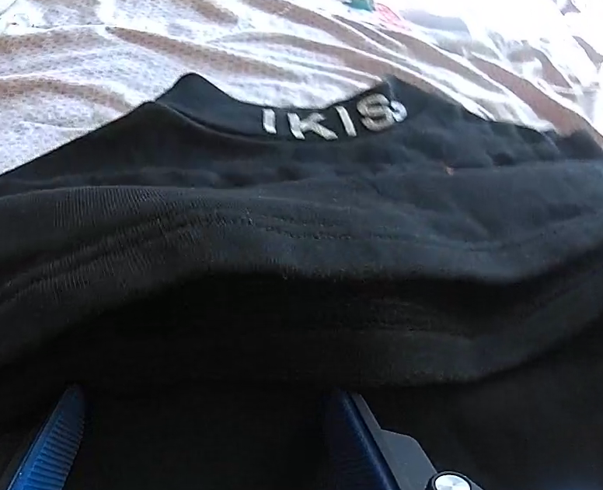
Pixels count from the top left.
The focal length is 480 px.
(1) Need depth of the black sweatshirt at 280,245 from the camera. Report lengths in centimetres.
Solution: 10.1
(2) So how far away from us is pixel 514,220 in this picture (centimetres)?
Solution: 15.2
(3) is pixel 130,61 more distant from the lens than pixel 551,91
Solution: no
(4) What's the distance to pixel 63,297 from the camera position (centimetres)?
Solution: 8.7
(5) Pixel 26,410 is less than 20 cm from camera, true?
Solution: yes
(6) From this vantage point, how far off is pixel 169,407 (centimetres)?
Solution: 10.9
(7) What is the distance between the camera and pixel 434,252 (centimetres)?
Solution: 12.3
